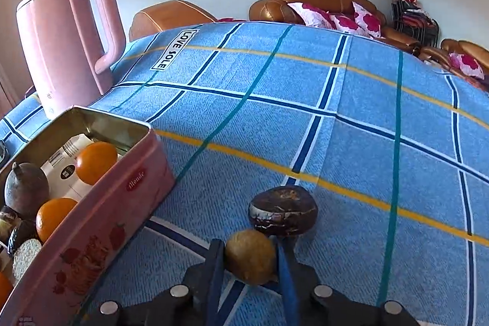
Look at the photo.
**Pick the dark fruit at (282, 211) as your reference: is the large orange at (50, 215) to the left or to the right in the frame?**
Left

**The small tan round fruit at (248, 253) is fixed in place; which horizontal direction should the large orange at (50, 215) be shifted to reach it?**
Right

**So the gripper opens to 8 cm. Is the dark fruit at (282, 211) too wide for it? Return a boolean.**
False

